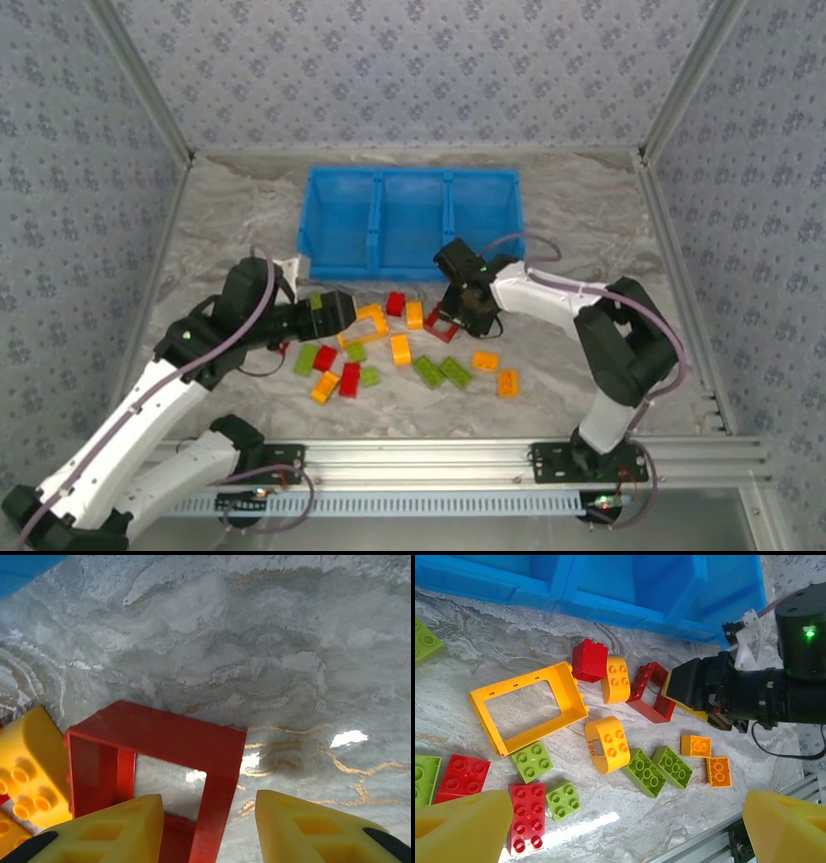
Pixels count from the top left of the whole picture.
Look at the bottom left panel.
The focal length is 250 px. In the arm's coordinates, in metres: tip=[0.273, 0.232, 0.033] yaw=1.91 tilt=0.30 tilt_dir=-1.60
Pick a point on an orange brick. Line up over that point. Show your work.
Orange brick: at (28, 767)
Where the gripper would land: (209, 804)
Gap right in the picture ≈ -0.081 m
Gap up in the picture ≈ 0.005 m
Picture right, in the arm's axes = (cos(yaw), sin(yaw)) = (cos(1.91), sin(1.91)) = (-0.333, 0.943)
Picture up, in the arm's axes = (-sin(yaw), cos(yaw)) = (-0.943, -0.333)
Move = gap right · picture right + gap up · picture up = -0.081 · (-0.333, 0.943) + 0.005 · (-0.943, -0.333) = (0.022, -0.078) m
Target = tip + move = (0.273, 0.232) + (0.022, -0.078) = (0.295, 0.154) m
Length of the move = √(0.022² + (-0.078)²) = 0.081 m
Lined up already (within 0.02 m)? 0.081 ≥ 0.02, so no
